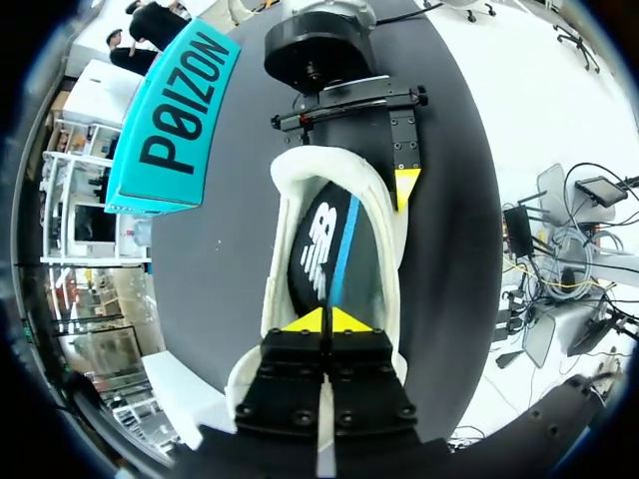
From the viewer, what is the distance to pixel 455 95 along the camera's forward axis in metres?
0.160

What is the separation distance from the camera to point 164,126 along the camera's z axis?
0.734 feet

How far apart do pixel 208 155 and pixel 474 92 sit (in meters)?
0.414

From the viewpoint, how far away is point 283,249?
137 mm

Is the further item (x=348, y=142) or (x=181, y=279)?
(x=181, y=279)

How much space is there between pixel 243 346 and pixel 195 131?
0.363 metres

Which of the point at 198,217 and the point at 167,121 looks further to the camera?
the point at 198,217

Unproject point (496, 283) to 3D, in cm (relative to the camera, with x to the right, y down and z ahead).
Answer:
(16.3, 4.6, 14.5)

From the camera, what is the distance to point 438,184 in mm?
173

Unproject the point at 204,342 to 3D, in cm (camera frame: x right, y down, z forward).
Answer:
(-22.9, 20.6, 31.7)

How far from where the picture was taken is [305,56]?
0.336 feet

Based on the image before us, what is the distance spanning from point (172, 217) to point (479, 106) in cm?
55.8

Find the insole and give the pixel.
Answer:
(324, 248)

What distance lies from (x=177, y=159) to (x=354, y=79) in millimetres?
286

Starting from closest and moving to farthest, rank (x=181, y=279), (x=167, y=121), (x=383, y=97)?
1. (x=383, y=97)
2. (x=167, y=121)
3. (x=181, y=279)

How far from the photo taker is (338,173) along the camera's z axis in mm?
102

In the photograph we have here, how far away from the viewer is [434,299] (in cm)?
17.0

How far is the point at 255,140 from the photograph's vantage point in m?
0.269
